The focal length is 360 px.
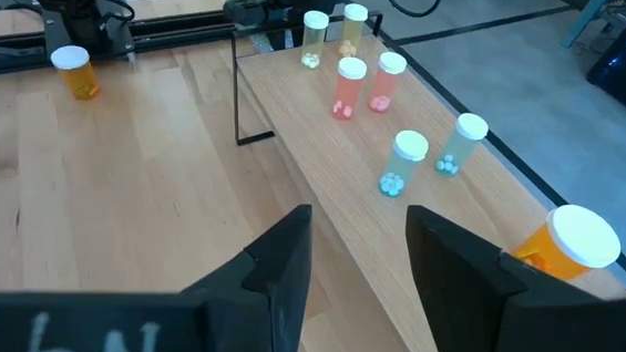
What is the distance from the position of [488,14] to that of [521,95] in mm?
1005

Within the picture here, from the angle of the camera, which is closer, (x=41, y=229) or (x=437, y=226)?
(x=437, y=226)

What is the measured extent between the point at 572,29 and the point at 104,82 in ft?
10.714

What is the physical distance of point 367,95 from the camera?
40.5 centimetres

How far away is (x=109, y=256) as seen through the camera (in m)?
0.403

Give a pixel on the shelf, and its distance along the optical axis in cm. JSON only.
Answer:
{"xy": [375, 231], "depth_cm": 29.5}

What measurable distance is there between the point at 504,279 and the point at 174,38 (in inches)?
27.30

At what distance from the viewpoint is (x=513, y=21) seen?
2725 mm

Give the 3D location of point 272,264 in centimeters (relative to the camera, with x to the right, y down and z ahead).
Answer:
(-0.8, 1.7, 7.0)

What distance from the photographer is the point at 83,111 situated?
0.527 m

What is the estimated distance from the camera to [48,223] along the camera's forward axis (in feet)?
1.373

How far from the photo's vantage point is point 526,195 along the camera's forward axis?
1.128ft

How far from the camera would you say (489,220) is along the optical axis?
322 mm

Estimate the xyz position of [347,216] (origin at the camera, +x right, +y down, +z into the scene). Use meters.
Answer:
(0.030, 0.034, 0.306)

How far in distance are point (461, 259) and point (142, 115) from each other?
55.7cm

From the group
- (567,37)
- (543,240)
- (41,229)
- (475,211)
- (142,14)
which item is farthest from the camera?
(567,37)

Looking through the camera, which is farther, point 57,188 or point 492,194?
point 57,188

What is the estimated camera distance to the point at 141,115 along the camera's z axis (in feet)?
1.760
